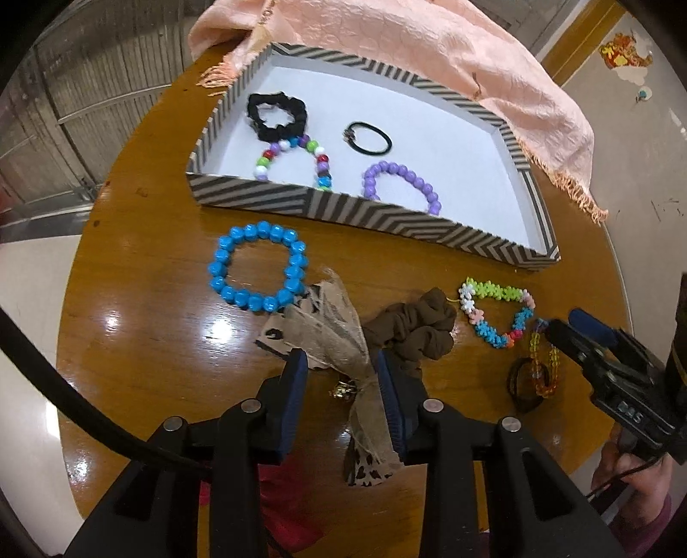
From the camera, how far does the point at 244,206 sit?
0.16 meters

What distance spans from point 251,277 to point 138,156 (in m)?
0.17

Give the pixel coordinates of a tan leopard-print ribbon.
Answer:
[330,331]

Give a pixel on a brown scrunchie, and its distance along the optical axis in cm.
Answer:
[412,331], 15.5 cm

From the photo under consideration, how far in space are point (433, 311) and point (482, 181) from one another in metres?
0.19

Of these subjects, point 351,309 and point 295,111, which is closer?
point 351,309

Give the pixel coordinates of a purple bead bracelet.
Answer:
(401, 184)

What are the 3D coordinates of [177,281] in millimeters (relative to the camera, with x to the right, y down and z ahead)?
(-107, -5, 146)

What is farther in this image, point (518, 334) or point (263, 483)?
point (518, 334)

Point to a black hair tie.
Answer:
(369, 137)

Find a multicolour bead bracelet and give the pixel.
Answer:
[296, 160]

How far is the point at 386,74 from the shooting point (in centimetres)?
24.0

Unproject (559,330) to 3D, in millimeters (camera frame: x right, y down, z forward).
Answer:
(152, 30, 139)

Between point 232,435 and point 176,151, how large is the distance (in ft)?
0.75

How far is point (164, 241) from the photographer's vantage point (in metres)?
0.15

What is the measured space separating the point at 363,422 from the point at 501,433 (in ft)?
0.26

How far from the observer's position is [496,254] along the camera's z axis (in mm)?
204

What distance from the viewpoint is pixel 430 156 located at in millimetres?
234

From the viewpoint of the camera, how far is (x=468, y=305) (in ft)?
0.61

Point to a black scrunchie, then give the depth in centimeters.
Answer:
[277,115], 20.2 centimeters

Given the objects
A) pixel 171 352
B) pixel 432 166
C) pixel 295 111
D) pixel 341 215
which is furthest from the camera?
pixel 432 166

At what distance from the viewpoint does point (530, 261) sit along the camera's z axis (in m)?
0.21

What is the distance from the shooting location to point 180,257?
15.1cm
